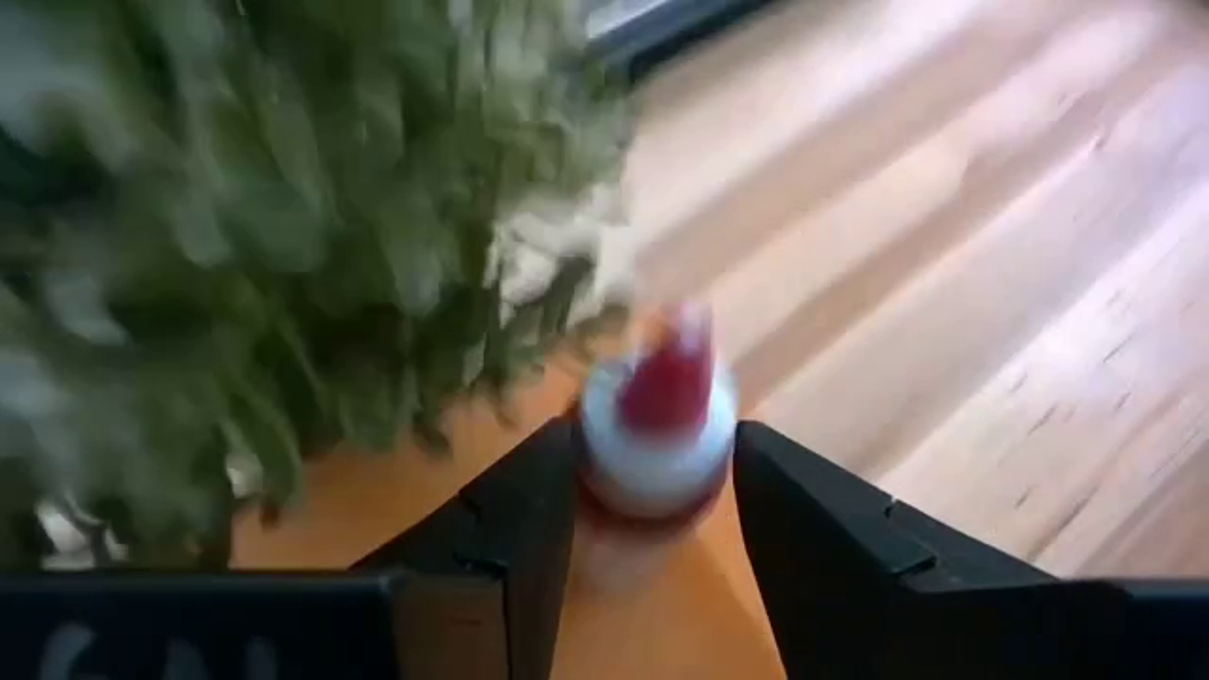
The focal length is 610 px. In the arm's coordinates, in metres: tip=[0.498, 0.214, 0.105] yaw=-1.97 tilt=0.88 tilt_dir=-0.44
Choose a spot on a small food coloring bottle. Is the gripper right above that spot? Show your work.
Small food coloring bottle: pixel (650, 425)
Going straight down, the gripper lands at: (665, 452)
Offset right in the picture ≈ -0.005 m
Offset up in the picture ≈ -0.002 m
Picture right, in the arm's axes = (cos(yaw), sin(yaw)) = (cos(-1.97), sin(-1.97)) = (-0.389, -0.921)
Picture up, in the arm's axes = (-sin(yaw), cos(yaw)) = (0.921, -0.389)
Move = offset right × picture right + offset up × picture up = -0.005 × (-0.389, -0.921) + (-0.002) × (0.921, -0.389) = (0.000, 0.005) m
New position = tip + move = (0.498, 0.214) + (0.000, 0.005) = (0.498, 0.219) m
Distance to move = √(0.000² + 0.005²) = 0.005 m
Lined up (within 0.02 m)? 0.005 < 0.02, so yes
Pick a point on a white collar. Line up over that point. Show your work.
White collar: pixel (650, 471)
Going straight down, the gripper lands at: (665, 452)
Offset right in the picture ≈ -0.004 m
Offset up in the picture ≈ -0.007 m
Picture right, in the arm's axes = (cos(yaw), sin(yaw)) = (cos(-1.97), sin(-1.97)) = (-0.389, -0.921)
Picture up, in the arm's axes = (-sin(yaw), cos(yaw)) = (0.921, -0.389)
Move = offset right × picture right + offset up × picture up = -0.004 × (-0.389, -0.921) + (-0.007) × (0.921, -0.389) = (-0.005, 0.006) m
New position = tip + move = (0.498, 0.214) + (-0.005, 0.006) = (0.493, 0.220) m
Distance to move = √((-0.005)² + 0.006²) = 0.008 m
Lined up to begin with (within 0.02 m)? 0.008 < 0.02, so yes
